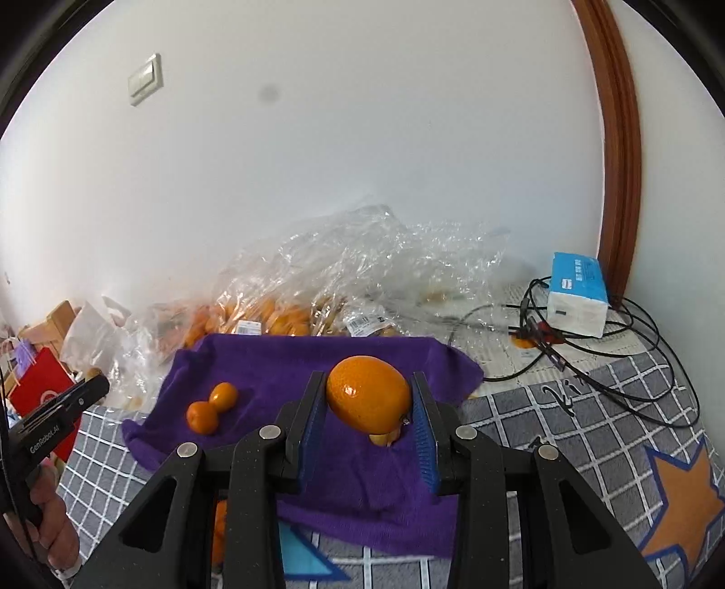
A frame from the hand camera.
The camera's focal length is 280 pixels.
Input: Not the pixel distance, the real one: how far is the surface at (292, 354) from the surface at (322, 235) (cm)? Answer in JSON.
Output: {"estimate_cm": 18.0}
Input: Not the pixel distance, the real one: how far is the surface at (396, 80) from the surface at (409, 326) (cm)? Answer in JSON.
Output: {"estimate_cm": 34.5}
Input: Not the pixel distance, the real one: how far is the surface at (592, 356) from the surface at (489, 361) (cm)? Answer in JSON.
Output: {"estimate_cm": 14.5}
